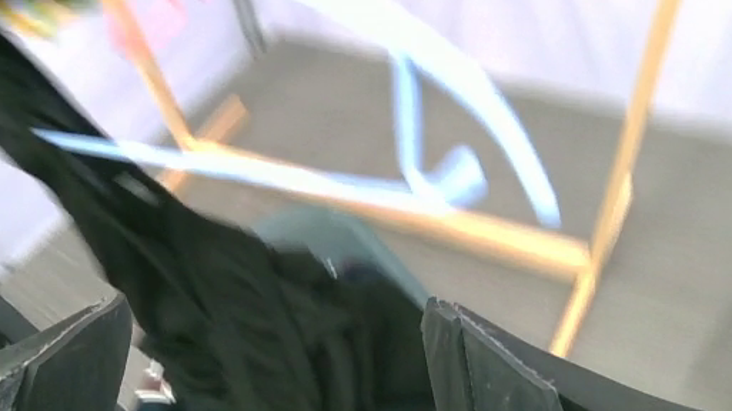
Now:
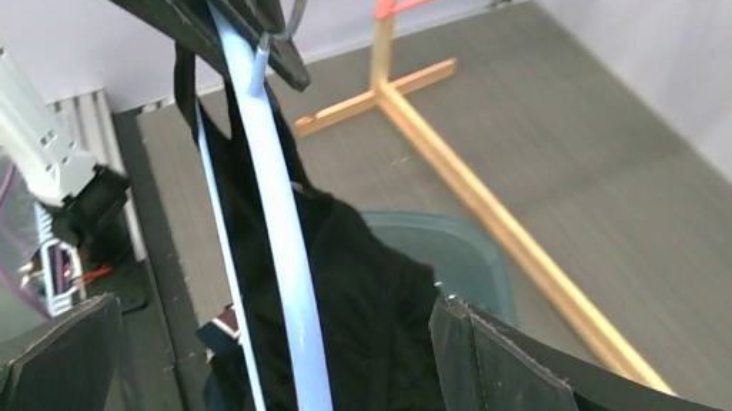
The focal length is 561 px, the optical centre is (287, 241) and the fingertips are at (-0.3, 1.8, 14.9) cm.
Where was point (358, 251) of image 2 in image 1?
[215, 240]
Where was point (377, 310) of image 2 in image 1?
[257, 274]
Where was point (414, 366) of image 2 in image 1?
[307, 304]
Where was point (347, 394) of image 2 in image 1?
[267, 358]
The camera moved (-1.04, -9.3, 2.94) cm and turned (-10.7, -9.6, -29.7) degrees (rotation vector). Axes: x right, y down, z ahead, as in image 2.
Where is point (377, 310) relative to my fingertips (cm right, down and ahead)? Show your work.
Same point in image 1: (257, 274)
Lens distortion: small
Without the rotation = (257, 274) rotated by (10.7, 9.6, 29.7) degrees = (362, 178)
Disparity in y = 178 - 310 = -132 px
Pixels from centre = 178 - 241 = -63 px
Depth = (focal length * move down - pixels from centre * move ahead) / disparity = (561 * (-9.3) - (-63) * 2.94) / (-132) = (-5217.3 - (-185.22)) / (-132) = -5032.08 / (-132) = 38.1 cm
Right of the camera = (x - centre x) * depth / focal length = (377 - 287) * 38.1 / 561 = 6.1 cm
Down from the camera = (y - centre y) * depth / focal length = (310 - 241) * 38.1 / 561 = 4.7 cm
From the fingertips = (right, down, depth) - fingertips = (6.1, 4.7, 38.1) - (-0.3, 1.8, 14.9) = (6.4, 2.9, 23.2) cm
If I closed now, would that point be between the fingertips? no
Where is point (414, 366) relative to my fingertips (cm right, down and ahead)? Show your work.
Same point in image 1: (307, 304)
Lens distortion: small
Without the rotation = (307, 304) rotated by (10.7, 9.6, 29.7) degrees = (391, 229)
Disparity in y = 229 - 366 = -137 px
Pixels from centre = 229 - 241 = -12 px
Depth = (focal length * move down - pixels from centre * move ahead) / disparity = (561 * (-9.3) - (-12) * 2.94) / (-137) = (-5217.3 - (-35.28)) / (-137) = -5182.02 / (-137) = 37.8 cm
Right of the camera = (x - centre x) * depth / focal length = (414 - 287) * 37.8 / 561 = 8.6 cm
Down from the camera = (y - centre y) * depth / focal length = (366 - 241) * 37.8 / 561 = 8.4 cm
From the fingertips = (right, down, depth) - fingertips = (8.6, 8.4, 37.8) - (-0.3, 1.8, 14.9) = (8.9, 6.6, 22.9) cm
If I closed now, would that point be between the fingertips? no
